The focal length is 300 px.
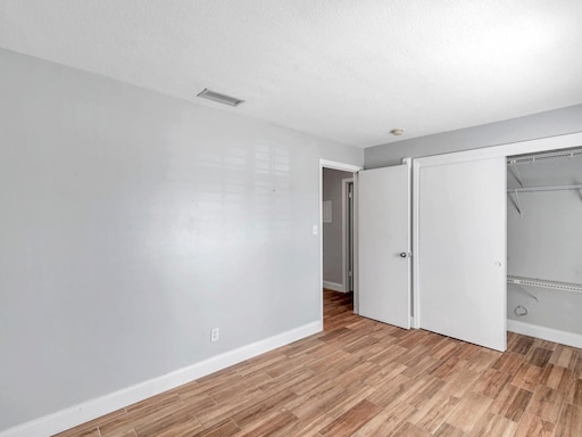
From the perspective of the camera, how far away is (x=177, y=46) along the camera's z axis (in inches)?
73.2

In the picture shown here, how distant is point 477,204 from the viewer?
312 cm

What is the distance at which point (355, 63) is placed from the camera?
1.96 meters

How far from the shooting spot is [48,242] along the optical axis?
2.10 m

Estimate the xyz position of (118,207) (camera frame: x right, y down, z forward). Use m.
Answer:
(-1.27, -0.08, 2.36)

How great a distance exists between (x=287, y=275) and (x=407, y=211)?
5.63 ft

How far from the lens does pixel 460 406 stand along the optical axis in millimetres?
2144

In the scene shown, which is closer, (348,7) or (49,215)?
(348,7)

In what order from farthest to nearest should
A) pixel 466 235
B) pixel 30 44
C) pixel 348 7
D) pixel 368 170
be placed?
pixel 368 170
pixel 466 235
pixel 30 44
pixel 348 7

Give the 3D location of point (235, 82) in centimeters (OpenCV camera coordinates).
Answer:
(-41, -105, 232)

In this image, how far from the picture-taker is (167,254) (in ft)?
8.41

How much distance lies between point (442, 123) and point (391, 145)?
2.88 ft

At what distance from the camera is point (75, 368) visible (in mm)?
2199

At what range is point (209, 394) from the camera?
2.50 metres

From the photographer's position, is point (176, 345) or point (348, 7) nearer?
point (348, 7)

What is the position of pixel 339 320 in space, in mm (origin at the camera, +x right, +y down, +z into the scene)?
(689, 1406, 4096)

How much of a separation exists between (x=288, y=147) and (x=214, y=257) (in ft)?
4.79

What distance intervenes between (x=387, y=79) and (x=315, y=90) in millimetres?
573

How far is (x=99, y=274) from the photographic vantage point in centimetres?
228

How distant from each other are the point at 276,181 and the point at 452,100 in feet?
6.16

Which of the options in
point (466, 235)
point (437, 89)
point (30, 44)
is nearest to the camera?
point (30, 44)

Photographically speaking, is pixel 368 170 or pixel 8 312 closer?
pixel 8 312

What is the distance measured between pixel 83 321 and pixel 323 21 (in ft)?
8.11
